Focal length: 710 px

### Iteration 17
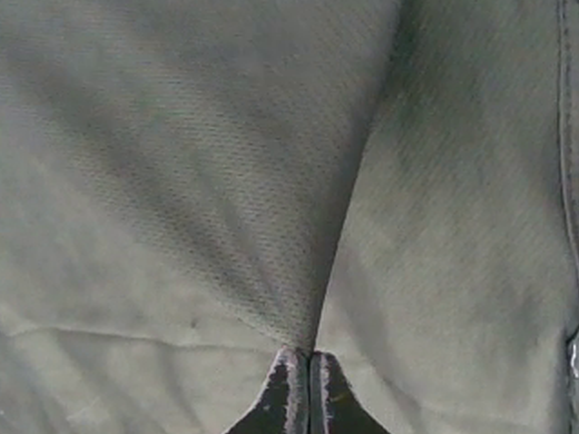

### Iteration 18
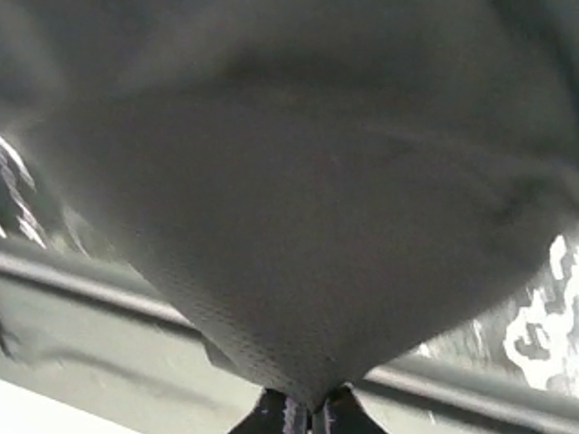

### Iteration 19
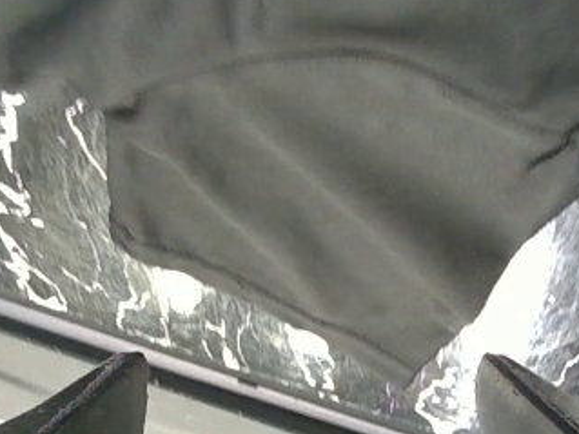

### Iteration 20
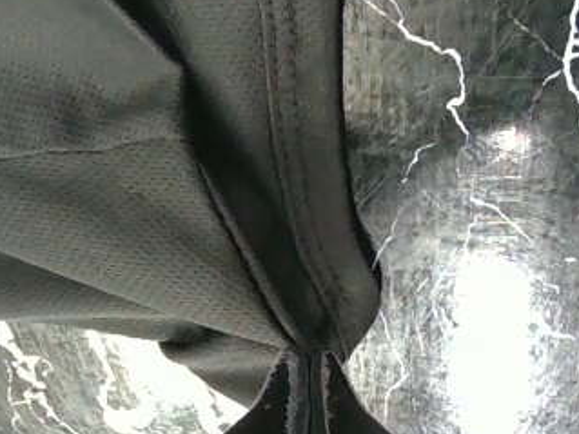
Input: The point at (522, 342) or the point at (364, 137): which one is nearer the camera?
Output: the point at (364, 137)
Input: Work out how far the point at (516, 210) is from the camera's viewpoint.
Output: 150mm
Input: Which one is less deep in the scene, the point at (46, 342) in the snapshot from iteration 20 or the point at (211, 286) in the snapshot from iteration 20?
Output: the point at (211, 286) in the snapshot from iteration 20
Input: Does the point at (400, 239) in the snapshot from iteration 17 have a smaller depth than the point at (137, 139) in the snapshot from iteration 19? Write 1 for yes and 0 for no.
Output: 1
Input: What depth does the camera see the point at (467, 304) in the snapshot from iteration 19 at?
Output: 253mm
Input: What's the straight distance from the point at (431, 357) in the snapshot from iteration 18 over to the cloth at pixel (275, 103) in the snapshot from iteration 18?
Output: 150mm
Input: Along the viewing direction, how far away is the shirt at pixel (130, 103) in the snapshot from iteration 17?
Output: 184mm
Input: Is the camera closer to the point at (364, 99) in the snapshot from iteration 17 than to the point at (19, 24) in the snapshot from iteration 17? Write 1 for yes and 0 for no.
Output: 1
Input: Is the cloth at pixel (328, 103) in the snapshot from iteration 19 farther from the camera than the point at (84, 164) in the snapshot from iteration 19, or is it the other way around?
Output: the point at (84, 164) in the snapshot from iteration 19
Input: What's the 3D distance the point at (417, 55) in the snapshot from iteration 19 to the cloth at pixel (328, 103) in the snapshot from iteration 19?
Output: 34mm
